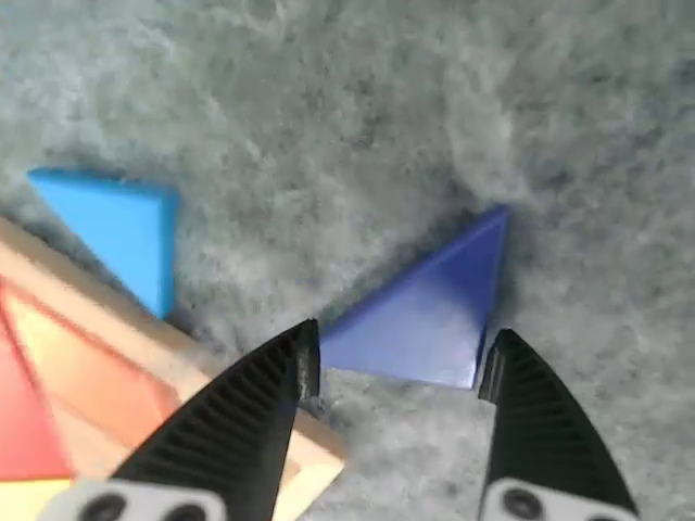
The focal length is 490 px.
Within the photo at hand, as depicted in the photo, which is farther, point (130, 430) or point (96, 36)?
point (130, 430)

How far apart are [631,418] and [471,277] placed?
59 mm

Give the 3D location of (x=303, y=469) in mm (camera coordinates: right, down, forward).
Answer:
(-11, 61, 140)

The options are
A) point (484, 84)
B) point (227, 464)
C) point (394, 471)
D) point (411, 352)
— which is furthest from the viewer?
point (394, 471)

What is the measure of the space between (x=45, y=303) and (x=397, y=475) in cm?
11.0

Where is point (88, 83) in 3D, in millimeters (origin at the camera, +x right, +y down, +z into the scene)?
(-60, -41, 117)

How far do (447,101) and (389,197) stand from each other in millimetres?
25

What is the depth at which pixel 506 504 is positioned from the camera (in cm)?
7.2

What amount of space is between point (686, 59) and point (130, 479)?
12.6 cm

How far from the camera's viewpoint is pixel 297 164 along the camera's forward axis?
0.117 meters

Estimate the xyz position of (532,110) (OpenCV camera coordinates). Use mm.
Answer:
(40, -30, 104)

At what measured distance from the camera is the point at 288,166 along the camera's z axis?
0.118 metres

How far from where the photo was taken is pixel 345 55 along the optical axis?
10.6 cm

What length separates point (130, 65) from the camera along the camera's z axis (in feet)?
0.375

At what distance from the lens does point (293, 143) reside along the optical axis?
0.115 m

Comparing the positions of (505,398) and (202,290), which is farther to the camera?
(202,290)

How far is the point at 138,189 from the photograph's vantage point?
121 mm

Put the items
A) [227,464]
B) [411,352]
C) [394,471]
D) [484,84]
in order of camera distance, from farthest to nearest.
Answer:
[394,471] > [411,352] > [484,84] > [227,464]

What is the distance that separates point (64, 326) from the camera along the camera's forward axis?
134 mm

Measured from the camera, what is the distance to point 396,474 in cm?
14.6

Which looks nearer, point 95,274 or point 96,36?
point 96,36
